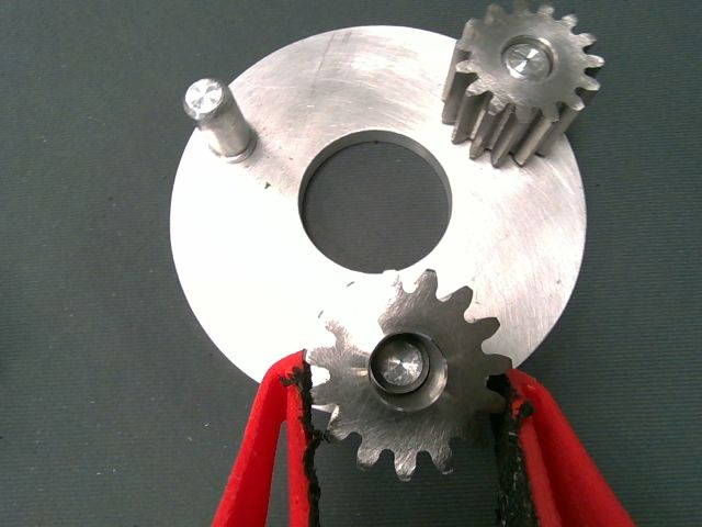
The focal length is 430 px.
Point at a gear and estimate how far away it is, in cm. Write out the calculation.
Location: (518, 87)
Edge pixels: (452, 61), (583, 107)
Size in pixels = sqrt((583 - 452)**2 + (107 - 61)**2) = 139 px
Physical size ~ 3.7 cm
Depth = focal length * physical size / size in pixels = 430 * 3.7 / 139 = 11.4 cm
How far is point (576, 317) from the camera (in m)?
0.138
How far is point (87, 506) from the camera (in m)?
0.124
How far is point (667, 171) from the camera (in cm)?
14.8
